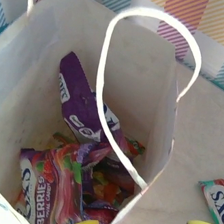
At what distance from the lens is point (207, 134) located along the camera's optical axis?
513 millimetres

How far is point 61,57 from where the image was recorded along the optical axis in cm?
32.0

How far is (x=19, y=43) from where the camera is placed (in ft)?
0.815

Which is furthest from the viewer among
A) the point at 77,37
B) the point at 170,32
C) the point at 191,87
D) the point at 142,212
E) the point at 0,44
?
the point at 170,32

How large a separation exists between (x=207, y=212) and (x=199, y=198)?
0.084ft

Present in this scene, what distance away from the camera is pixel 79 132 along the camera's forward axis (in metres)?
0.284

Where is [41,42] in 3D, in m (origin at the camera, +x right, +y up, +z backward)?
(-0.069, 0.068, -0.279)

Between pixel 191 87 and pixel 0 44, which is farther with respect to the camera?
pixel 191 87

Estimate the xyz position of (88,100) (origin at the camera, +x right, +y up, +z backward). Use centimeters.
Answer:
(-2.6, 1.2, -30.5)

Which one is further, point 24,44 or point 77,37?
point 77,37

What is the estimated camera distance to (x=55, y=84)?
1.103 feet

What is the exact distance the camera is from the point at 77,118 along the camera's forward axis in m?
0.294

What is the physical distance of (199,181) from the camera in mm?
445

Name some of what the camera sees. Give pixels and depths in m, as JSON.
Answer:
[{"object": "bag", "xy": [155, 99], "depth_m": 0.319}, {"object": "purple packet", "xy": [77, 99], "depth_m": 0.305}]

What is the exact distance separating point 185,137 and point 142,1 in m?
0.333

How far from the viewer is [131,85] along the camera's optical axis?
1.056 ft

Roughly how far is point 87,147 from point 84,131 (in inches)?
1.37

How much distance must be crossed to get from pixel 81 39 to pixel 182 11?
13.59 inches
